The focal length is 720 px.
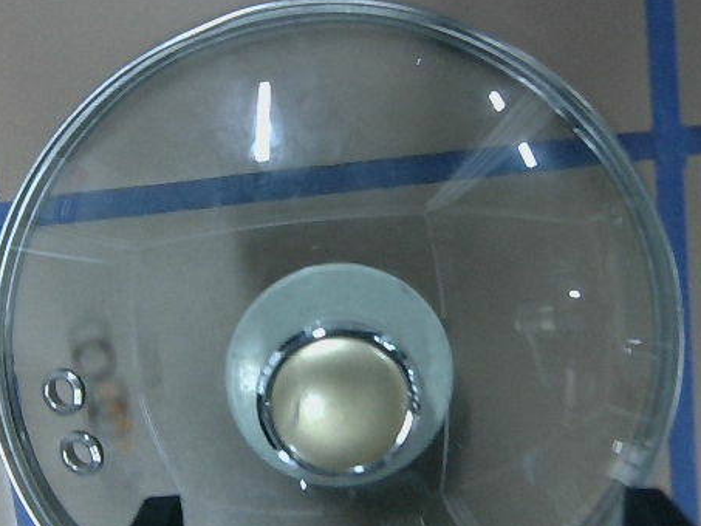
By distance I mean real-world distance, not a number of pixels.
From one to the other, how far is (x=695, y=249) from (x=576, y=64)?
83 millimetres

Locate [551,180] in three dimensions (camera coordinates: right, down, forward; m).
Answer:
(0.072, -0.030, 0.257)

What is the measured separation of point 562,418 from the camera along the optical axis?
269 mm

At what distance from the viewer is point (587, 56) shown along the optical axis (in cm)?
26.2

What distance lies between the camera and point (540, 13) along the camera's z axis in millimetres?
261

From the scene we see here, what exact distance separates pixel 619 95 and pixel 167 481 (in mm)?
220

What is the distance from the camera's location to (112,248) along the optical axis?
25.8cm

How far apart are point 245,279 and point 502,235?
95 mm

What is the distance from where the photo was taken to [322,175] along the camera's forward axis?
258 mm

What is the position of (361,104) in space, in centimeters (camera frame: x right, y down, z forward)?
(0.4, -5.7, 25.5)

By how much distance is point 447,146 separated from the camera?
257 millimetres

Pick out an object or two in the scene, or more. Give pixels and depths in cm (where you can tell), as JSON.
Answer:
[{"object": "lid", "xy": [308, 157], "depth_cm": 25.7}, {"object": "knob", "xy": [338, 398]}]

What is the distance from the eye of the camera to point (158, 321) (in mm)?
262

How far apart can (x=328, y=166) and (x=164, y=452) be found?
0.401 feet

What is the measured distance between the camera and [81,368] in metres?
0.262
